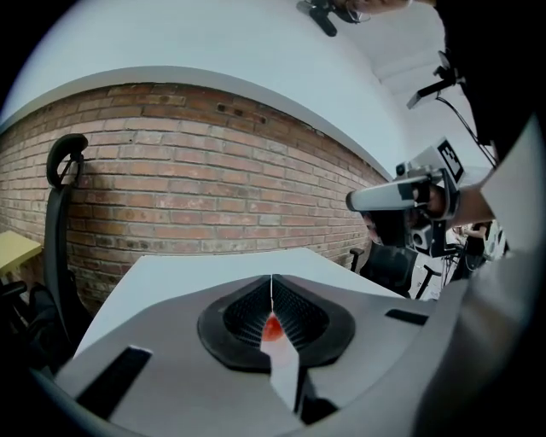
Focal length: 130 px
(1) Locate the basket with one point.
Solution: not in the image
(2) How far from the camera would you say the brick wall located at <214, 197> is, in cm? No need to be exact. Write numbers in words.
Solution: forty-six centimetres
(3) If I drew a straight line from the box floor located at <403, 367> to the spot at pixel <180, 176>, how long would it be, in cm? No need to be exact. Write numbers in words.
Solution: box floor not visible
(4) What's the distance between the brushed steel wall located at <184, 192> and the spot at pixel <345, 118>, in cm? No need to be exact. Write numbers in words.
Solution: not visible
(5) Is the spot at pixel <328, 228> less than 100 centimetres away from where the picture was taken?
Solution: yes
